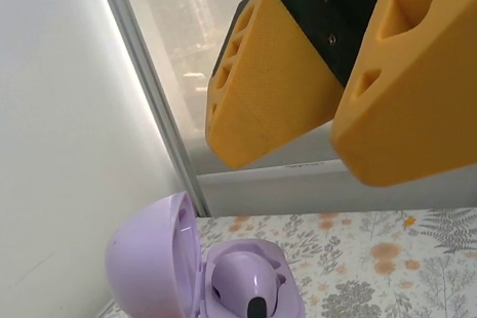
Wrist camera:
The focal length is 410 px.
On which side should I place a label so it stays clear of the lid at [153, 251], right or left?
right
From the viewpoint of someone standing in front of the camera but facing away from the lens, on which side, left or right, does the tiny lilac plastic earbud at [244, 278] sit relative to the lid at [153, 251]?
right
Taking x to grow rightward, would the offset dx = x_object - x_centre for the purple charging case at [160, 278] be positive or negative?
negative
